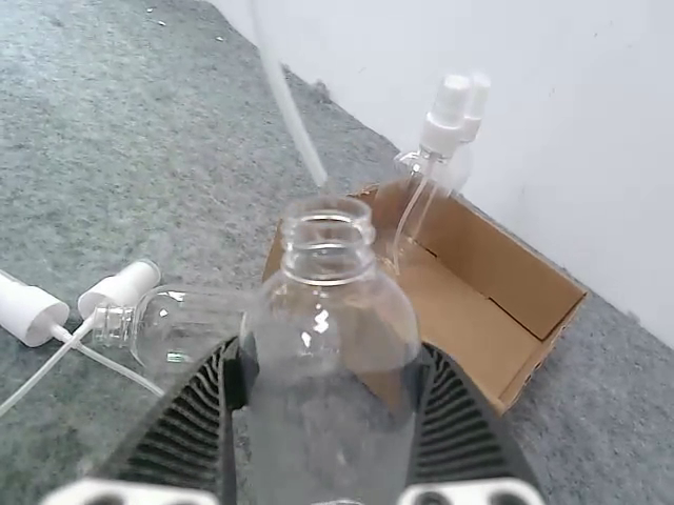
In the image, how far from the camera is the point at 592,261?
0.445 m

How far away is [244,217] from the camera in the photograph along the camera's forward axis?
13.49 inches

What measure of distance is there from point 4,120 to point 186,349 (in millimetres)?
228

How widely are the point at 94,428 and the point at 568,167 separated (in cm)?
41.6

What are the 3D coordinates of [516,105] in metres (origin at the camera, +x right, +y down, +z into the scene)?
(0.159, -0.139, 0.448)

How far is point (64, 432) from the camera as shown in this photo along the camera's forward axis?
0.194m

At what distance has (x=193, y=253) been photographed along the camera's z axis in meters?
0.297

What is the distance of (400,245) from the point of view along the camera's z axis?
0.384m

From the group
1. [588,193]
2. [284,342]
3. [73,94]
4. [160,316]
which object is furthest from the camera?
[588,193]

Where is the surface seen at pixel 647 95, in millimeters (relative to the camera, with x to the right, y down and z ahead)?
(241, -127, 382)

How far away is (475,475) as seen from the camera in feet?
0.260

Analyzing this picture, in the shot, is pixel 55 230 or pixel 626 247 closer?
pixel 55 230

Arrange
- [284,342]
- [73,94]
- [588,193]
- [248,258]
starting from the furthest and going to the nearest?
1. [588,193]
2. [73,94]
3. [248,258]
4. [284,342]

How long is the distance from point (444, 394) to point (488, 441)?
0.056 ft

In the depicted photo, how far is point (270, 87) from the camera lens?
1.755 ft

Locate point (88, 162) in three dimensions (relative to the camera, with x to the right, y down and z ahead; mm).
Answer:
(-177, -62, 327)

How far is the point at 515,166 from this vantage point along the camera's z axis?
0.464m

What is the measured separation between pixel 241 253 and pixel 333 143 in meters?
0.214

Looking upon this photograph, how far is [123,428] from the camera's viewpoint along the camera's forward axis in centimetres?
20.4

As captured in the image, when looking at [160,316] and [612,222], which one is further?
[612,222]

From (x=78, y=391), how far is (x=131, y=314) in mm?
45

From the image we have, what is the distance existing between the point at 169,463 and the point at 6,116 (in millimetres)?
354
